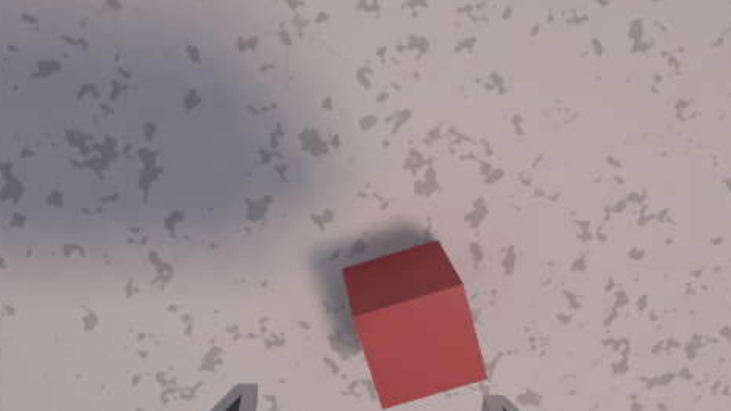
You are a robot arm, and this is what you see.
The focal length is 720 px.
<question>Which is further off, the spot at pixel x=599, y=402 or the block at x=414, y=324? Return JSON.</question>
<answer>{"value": "spot at pixel x=599, y=402"}</answer>
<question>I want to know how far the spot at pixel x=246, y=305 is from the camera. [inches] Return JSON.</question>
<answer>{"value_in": 8.8}</answer>
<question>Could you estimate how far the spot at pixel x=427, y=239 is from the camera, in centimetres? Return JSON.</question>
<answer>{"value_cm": 22.3}</answer>
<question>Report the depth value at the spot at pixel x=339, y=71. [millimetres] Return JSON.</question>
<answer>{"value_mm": 202}</answer>
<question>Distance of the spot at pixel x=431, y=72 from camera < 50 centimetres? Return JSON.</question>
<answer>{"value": true}</answer>
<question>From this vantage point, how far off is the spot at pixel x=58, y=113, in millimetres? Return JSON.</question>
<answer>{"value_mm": 196}</answer>
